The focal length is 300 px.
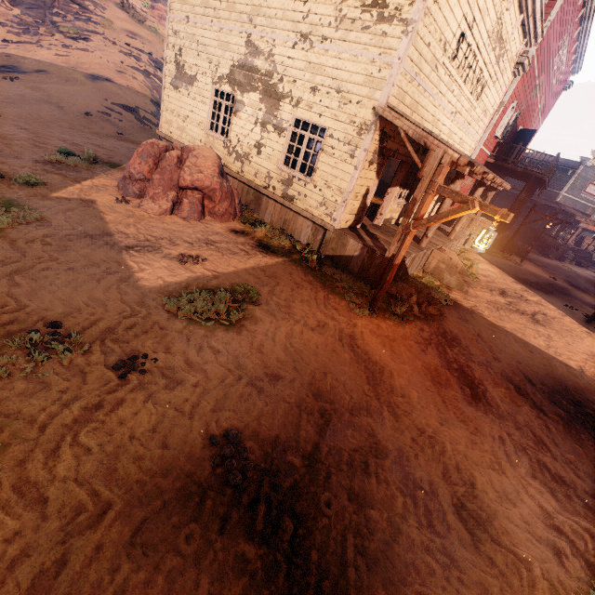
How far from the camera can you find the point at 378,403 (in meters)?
4.67

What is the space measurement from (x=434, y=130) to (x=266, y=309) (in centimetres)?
885

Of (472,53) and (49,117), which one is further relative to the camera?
(49,117)

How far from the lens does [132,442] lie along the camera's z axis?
310 centimetres

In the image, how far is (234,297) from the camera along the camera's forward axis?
5.90 m

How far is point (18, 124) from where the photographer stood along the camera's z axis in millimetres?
11055

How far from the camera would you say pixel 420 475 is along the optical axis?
382cm

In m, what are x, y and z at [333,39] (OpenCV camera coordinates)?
(0.91, -6.55, 7.55)

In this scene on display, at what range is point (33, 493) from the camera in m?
2.54

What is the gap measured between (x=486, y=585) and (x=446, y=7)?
1049cm

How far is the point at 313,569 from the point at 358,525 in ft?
2.14

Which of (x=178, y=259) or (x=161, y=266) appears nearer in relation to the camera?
(x=161, y=266)

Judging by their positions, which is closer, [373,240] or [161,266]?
[161,266]

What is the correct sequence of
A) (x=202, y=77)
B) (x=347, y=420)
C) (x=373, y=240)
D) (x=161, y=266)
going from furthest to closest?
1. (x=202, y=77)
2. (x=373, y=240)
3. (x=161, y=266)
4. (x=347, y=420)

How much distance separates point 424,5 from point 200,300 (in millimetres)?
7654

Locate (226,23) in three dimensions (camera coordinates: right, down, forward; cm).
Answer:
(-229, -880, 956)

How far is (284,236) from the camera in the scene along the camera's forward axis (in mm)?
9547

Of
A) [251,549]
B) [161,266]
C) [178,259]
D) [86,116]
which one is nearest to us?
[251,549]

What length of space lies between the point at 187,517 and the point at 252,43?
460 inches

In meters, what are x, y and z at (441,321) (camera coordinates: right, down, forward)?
(3.85, 0.64, 7.97)

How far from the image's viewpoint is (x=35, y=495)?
2527 mm

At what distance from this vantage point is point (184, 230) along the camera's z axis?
7.86 m

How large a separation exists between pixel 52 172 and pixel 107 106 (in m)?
10.7
